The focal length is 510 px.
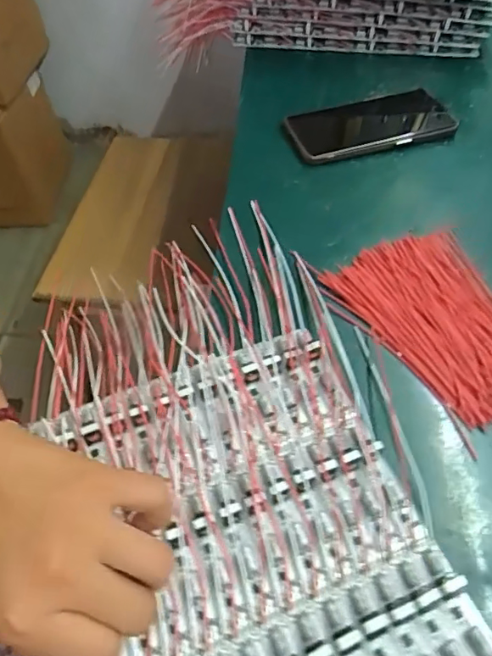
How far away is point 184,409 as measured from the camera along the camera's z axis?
327 millimetres

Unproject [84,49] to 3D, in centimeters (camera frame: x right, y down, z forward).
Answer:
(-49.1, -84.8, 149.0)

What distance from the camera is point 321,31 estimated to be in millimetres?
590

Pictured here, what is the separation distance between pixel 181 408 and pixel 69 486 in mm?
102

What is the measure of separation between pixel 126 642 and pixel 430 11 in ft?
2.097

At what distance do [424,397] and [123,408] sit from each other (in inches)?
7.57

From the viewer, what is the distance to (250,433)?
32.2 cm

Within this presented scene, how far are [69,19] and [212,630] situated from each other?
1.606 metres

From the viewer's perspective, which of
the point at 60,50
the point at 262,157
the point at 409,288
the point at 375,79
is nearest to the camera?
the point at 409,288

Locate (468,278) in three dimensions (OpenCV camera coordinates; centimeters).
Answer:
(17.2, -3.9, 39.7)

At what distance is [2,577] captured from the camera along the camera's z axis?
8.29 inches

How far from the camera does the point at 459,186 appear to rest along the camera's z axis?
0.464m

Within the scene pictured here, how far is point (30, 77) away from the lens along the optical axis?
1279 mm

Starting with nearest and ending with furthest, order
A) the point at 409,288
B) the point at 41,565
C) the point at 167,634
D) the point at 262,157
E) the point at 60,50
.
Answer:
1. the point at 41,565
2. the point at 167,634
3. the point at 409,288
4. the point at 262,157
5. the point at 60,50

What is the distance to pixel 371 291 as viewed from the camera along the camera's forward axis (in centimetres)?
38.4

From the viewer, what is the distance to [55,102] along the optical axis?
64.56 inches

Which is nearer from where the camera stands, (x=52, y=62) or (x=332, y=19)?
(x=332, y=19)

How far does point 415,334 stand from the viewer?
36.2cm

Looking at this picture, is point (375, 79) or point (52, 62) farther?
point (52, 62)

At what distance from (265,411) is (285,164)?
0.875 feet

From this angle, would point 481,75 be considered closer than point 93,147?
Yes

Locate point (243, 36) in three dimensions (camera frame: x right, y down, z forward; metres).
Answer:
(-0.002, -0.358, 0.602)

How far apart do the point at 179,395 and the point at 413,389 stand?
0.501 ft
